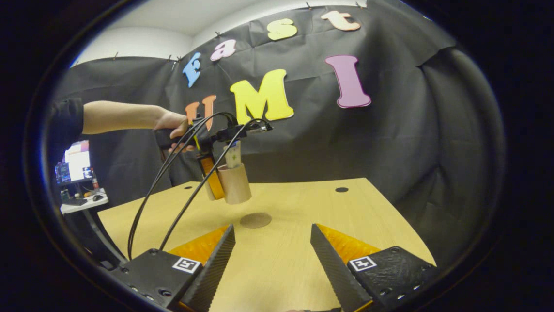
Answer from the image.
Compare the depth of the point at (241,50) and the point at (379,212). Which is farther? Answer in a sentence.
The point at (241,50) is further.
Depth to the point at (395,209), please. Answer in a sentence.
I'd say 30.5 centimetres.
camera to the point at (346,163) distance pls
Tell me briefly.
Somewhere near 65.0 centimetres.
Estimate depth: the point at (290,229). Tell me briefly.
Roughly 34.1 centimetres.
What's the range from the camera to the point at (378,237)? Answer in a sentence.
The depth is 22.8 centimetres.
